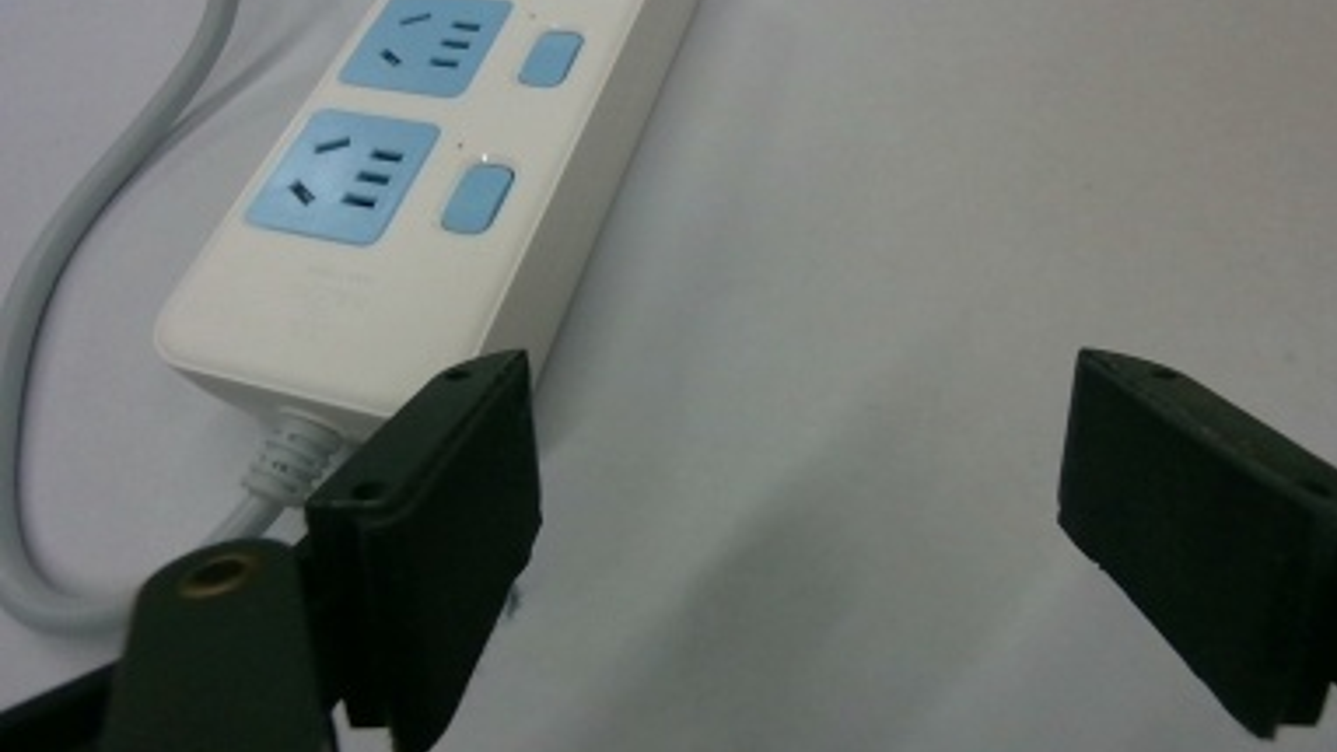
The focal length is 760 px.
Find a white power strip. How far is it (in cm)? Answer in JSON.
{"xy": [390, 264], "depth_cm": 15.3}
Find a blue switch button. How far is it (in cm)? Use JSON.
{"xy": [470, 211], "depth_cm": 15.7}
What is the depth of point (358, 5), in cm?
23.9
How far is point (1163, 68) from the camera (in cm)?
19.9
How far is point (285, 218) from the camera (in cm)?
16.0
